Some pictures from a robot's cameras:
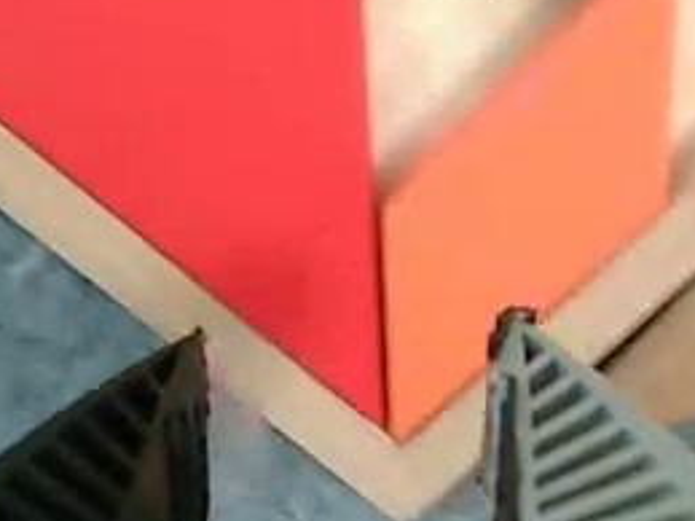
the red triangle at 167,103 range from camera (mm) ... 152
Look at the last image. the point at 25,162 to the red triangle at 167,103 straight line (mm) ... 22
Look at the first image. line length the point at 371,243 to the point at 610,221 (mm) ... 30
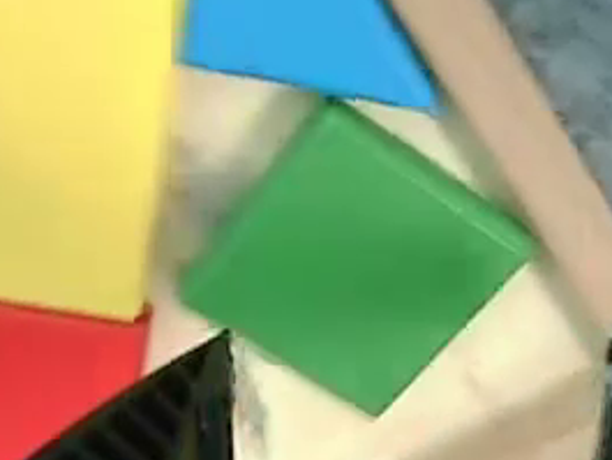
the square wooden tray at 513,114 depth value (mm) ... 135
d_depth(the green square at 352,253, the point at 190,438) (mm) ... 25
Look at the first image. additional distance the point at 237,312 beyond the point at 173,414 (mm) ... 45
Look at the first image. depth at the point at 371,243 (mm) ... 158
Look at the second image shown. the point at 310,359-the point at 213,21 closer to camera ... point at 213,21
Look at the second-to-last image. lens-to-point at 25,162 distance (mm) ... 158
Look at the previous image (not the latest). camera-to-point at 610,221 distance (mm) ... 156
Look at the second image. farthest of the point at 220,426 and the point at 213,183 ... point at 213,183
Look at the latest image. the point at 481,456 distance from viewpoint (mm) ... 162
